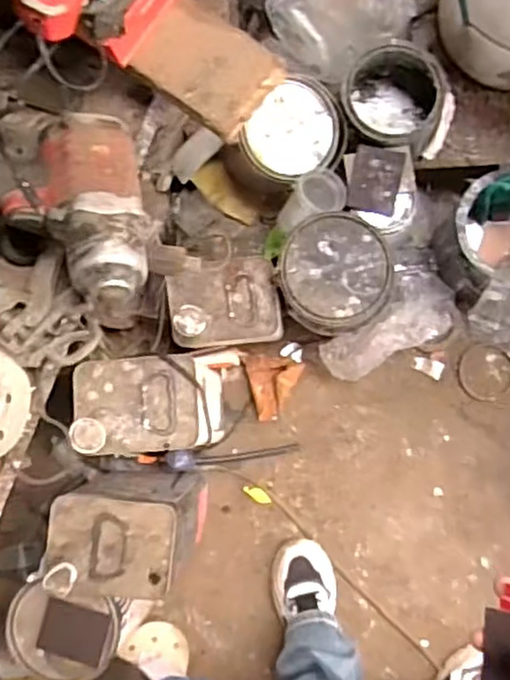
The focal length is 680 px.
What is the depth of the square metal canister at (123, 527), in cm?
101.4
